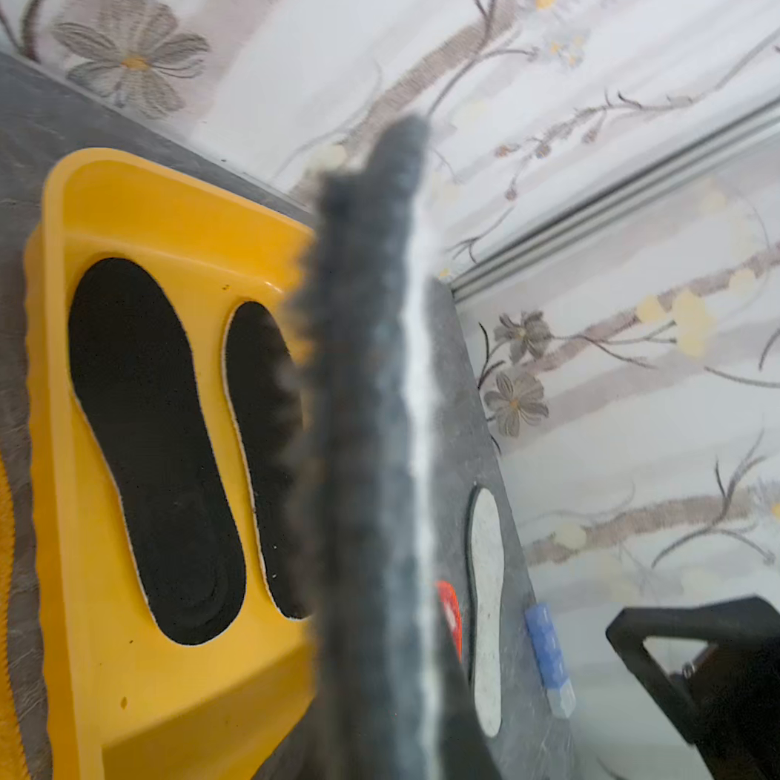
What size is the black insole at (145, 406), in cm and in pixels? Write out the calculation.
Actual span ~ 22.6 cm
Edges: (97, 262), (220, 632)
Apparent span = sqrt((220 - 97)**2 + (632 - 262)**2) = 390 px
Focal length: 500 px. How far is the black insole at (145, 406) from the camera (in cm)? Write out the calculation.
Depth = focal length * actual span / apparent span = 500 * 22.6 / 390 = 29.0 cm
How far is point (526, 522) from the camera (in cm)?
78.1
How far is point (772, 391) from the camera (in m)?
0.678
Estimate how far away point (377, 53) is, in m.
0.462
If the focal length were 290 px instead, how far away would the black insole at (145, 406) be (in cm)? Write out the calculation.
Depth = focal length * actual span / apparent span = 290 * 22.6 / 390 = 16.8 cm
